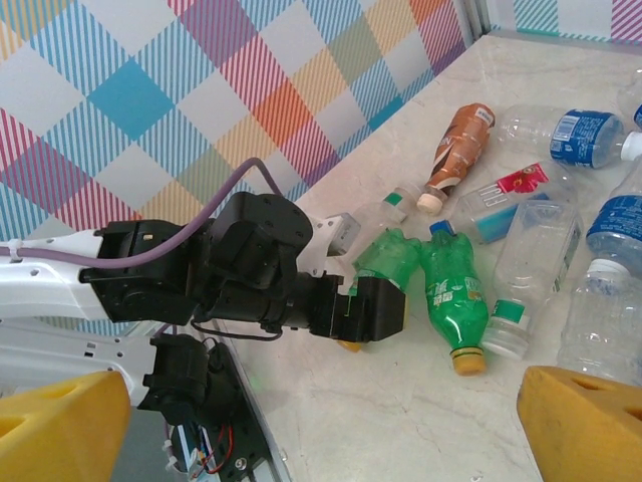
Query: Does the green bottle at pixel 457,310 have to shift right to be in line with the gripper, which stays put?
Result: No
Query: The green bottle at pixel 457,310 needs to end up where the pale plastic bottle at pixel 543,240 is; how far left/right, up/down and forward/back should it go by the camera's axes? (Unit: centimeters)
Result: 8.4 to the right, 7.2 up, 0.7 back
